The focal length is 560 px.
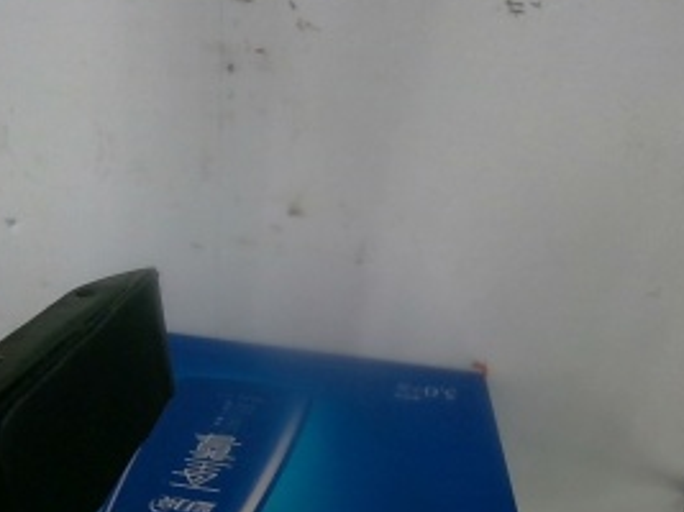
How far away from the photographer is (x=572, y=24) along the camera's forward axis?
251 mm

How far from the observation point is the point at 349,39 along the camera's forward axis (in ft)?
0.864

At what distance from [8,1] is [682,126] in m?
0.326

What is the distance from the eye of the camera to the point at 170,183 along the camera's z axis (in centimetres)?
29.3

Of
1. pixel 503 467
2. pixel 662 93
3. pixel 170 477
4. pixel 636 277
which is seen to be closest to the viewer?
pixel 170 477

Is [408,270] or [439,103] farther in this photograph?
[408,270]

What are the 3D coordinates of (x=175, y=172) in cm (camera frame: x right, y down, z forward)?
(-8.4, -4.2, 29.1)

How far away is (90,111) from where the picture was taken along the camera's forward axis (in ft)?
0.938

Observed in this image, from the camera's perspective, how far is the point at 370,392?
0.278 meters

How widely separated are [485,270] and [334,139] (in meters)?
0.104

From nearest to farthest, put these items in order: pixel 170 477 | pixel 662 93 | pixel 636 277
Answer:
pixel 170 477 < pixel 662 93 < pixel 636 277

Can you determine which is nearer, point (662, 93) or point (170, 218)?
point (662, 93)

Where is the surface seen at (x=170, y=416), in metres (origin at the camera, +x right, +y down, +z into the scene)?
(-0.074, 0.070, 0.247)

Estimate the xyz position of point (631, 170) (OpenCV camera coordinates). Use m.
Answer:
(0.145, -0.043, 0.269)

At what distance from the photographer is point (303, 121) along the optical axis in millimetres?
277

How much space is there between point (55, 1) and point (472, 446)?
282 millimetres

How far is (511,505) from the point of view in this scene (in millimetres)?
210

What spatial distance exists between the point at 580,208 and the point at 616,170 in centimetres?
2.5

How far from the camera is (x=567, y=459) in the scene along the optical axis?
1.061 ft

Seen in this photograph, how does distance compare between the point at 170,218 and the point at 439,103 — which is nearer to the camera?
the point at 439,103

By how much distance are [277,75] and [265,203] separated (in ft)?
0.208

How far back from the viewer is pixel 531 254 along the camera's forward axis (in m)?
0.286

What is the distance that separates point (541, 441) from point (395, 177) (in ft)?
0.592
